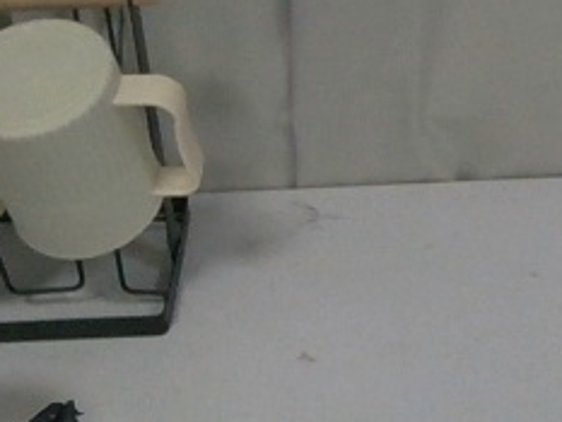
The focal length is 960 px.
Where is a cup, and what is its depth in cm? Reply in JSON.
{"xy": [47, 107], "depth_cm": 42.5}
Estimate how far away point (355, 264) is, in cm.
57.9
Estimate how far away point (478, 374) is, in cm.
49.2
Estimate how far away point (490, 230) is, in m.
0.608
